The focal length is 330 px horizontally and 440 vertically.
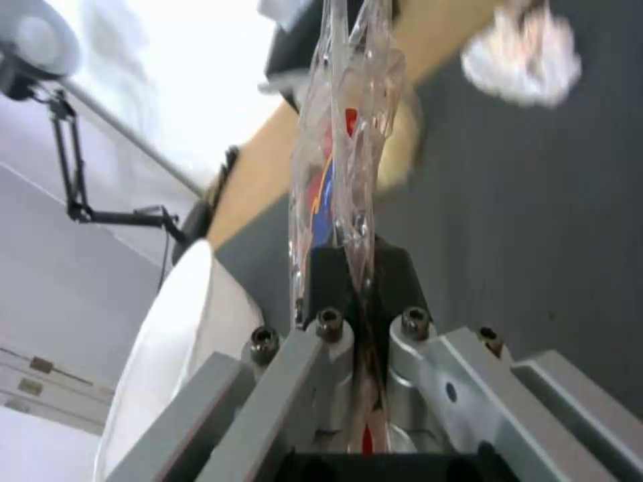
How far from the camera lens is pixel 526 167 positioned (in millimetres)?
224

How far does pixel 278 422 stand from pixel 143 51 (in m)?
0.835

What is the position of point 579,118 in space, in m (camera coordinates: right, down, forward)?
(0.165, -0.059, 0.210)

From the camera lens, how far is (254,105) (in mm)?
763

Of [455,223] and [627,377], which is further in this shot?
[455,223]

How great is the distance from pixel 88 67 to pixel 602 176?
38.34 inches

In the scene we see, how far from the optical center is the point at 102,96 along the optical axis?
823 mm

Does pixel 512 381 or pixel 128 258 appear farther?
pixel 128 258

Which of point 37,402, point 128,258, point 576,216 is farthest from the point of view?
point 128,258

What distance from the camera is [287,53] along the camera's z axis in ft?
1.589

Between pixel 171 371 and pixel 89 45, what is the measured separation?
0.644 metres

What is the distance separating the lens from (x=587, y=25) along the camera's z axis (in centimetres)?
23.0

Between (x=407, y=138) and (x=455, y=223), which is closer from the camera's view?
(x=455, y=223)

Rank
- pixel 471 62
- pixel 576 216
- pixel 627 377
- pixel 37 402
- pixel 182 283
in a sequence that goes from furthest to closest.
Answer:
pixel 37 402, pixel 182 283, pixel 471 62, pixel 576 216, pixel 627 377

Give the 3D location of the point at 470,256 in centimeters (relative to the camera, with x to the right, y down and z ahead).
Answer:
(10.3, 0.8, 22.9)

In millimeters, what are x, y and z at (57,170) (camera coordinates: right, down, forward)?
(-800, -159, 971)

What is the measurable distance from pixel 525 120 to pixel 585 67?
40 millimetres

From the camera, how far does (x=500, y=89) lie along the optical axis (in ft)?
0.844

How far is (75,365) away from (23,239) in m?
0.322

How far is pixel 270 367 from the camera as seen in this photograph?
76 mm

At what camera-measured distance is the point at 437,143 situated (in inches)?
11.61

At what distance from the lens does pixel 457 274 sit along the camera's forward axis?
0.759 ft

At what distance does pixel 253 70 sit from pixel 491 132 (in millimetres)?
572
